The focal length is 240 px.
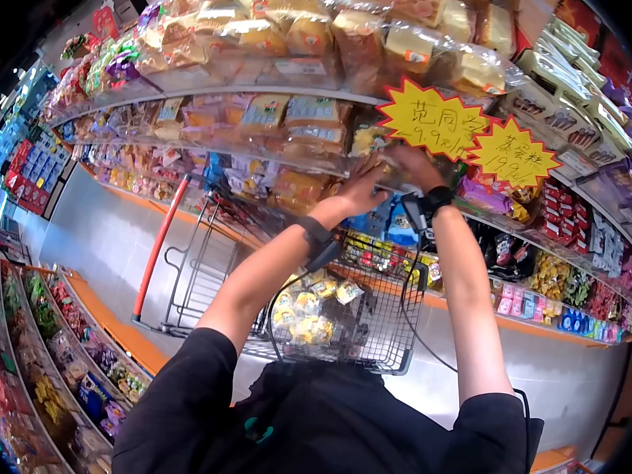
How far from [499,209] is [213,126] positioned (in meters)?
0.748

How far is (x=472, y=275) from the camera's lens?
0.950ft

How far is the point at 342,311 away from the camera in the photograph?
5.080 feet

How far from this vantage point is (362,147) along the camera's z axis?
1.629ft

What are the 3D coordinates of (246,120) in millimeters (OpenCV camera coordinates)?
(-158, -270, 500)

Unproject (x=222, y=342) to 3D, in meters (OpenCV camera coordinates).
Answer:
(-0.105, 0.119, 0.243)

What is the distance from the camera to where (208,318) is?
268 mm

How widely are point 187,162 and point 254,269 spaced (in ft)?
2.962

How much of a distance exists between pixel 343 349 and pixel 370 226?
97.1cm

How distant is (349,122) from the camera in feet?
1.582

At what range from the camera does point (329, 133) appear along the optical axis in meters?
0.470

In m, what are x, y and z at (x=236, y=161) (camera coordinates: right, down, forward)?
(-0.306, -0.295, 0.879)

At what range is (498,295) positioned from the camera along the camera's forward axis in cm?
83.4

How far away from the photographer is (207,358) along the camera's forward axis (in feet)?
0.694

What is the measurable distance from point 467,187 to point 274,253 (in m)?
0.422

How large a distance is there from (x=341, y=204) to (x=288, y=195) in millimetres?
395

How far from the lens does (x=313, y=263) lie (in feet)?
1.349
